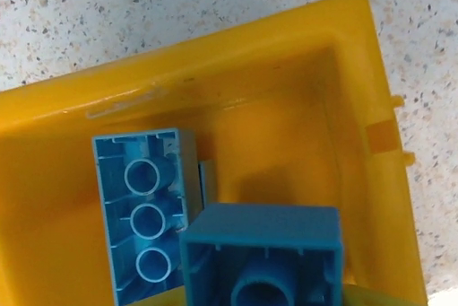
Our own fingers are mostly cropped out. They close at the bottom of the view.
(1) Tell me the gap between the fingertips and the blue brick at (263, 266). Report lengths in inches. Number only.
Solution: 0.9
